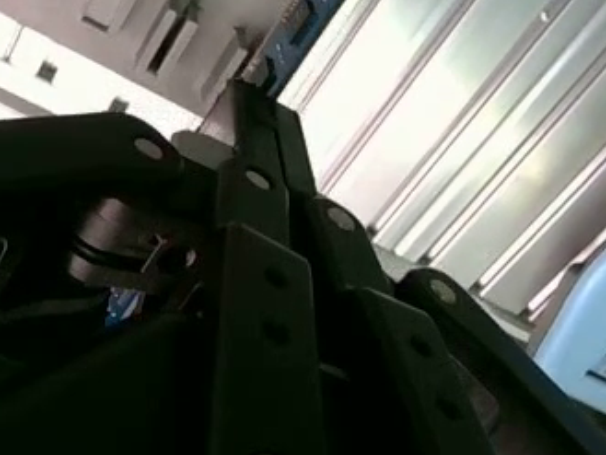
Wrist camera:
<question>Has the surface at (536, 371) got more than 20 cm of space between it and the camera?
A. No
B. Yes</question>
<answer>A. No</answer>
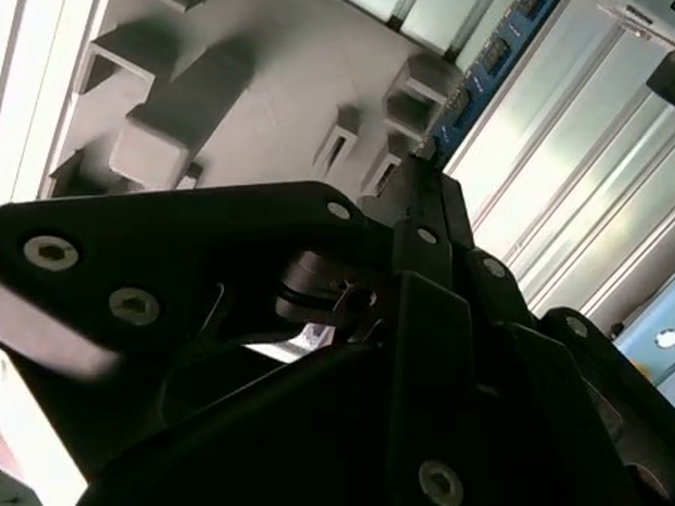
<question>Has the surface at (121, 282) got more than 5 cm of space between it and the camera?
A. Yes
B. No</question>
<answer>A. Yes</answer>
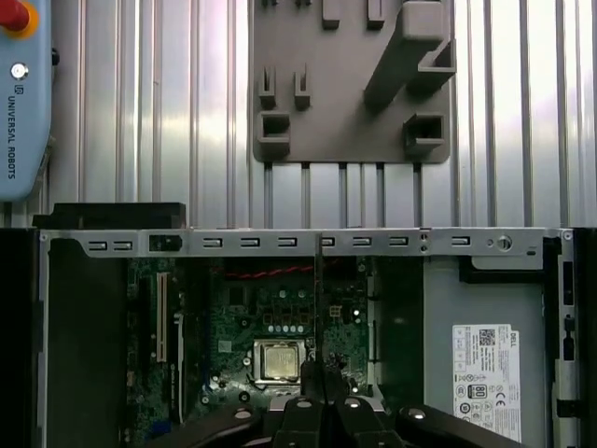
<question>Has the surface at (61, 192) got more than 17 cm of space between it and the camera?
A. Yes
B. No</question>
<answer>A. Yes</answer>
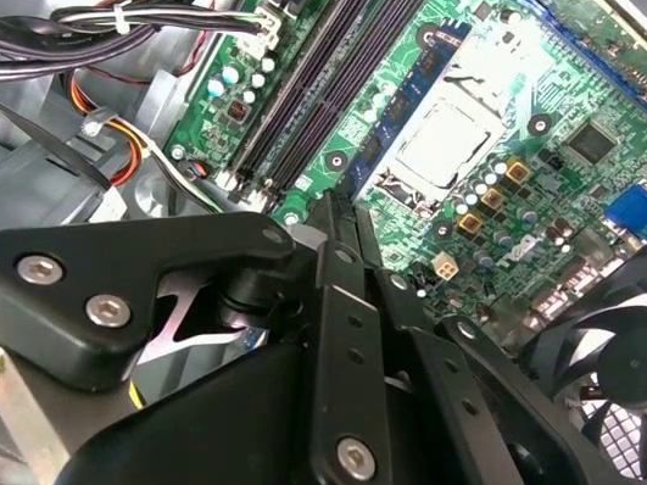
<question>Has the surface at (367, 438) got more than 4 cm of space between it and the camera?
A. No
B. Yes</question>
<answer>B. Yes</answer>
